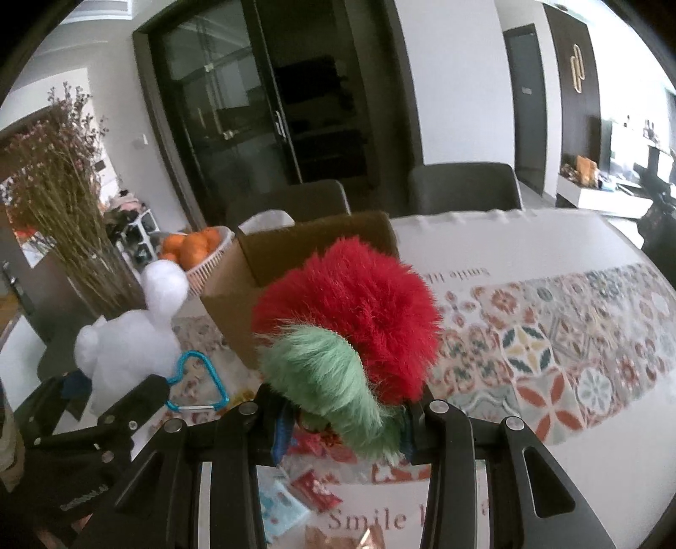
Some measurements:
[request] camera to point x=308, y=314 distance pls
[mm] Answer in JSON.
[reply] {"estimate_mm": 82}
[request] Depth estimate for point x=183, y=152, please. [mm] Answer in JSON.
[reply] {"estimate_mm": 1327}
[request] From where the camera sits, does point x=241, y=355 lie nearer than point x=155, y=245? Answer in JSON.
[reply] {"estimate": true}
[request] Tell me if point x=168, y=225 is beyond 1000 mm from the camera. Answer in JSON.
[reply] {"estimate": true}
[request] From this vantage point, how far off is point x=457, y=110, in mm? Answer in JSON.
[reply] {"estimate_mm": 1046}
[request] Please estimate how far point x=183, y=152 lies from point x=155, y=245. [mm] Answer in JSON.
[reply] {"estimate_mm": 691}
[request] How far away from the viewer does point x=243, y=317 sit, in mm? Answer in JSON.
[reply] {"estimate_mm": 285}
